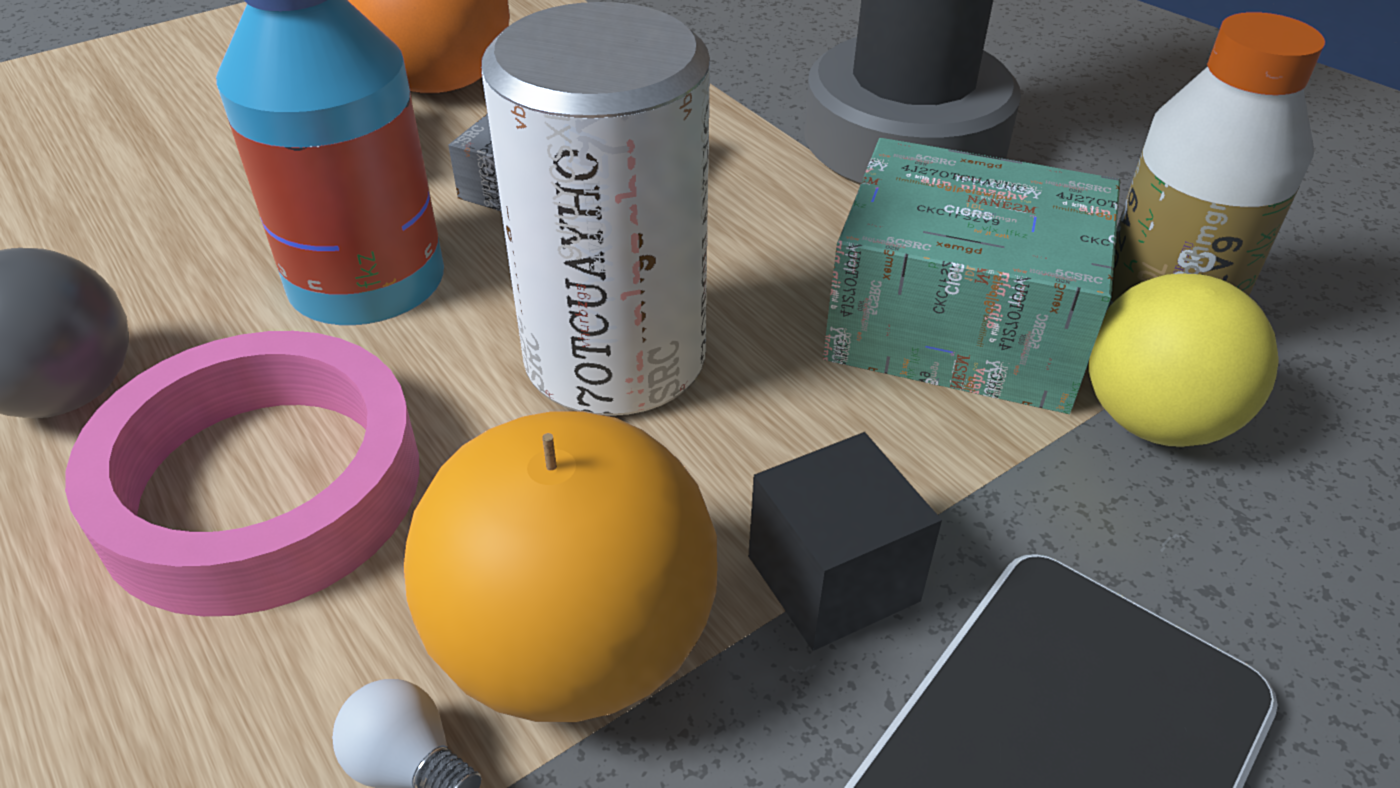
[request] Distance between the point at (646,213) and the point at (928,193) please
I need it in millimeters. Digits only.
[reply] 117
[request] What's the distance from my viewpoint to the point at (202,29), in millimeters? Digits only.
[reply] 584
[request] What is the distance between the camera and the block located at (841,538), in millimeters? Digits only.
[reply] 285
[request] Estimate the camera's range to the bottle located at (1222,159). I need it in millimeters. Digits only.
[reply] 339
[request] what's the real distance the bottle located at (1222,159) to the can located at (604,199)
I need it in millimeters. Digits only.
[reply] 197
